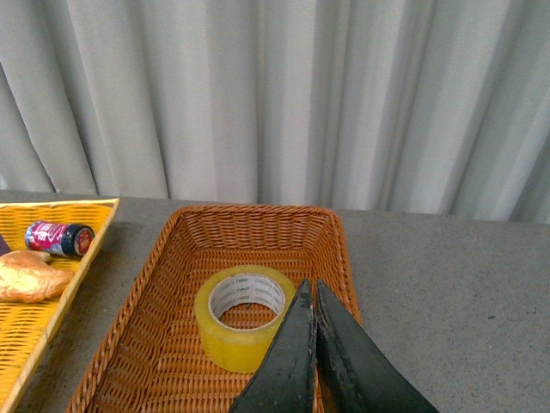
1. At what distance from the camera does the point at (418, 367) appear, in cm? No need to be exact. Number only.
37
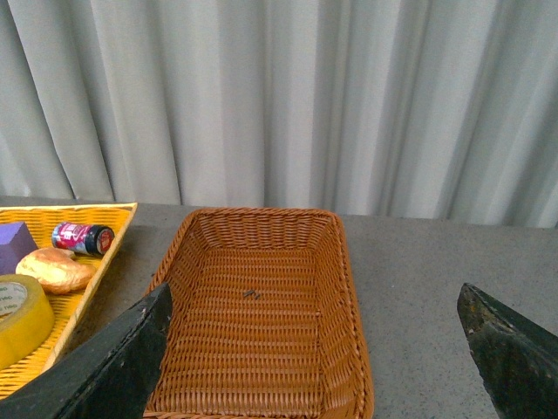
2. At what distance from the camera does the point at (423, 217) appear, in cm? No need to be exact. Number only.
69
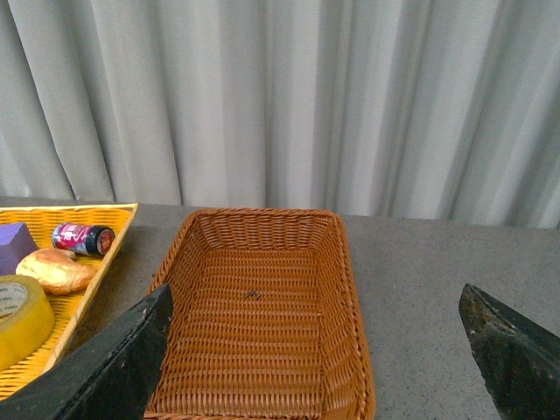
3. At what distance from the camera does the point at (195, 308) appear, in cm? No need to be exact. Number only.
45
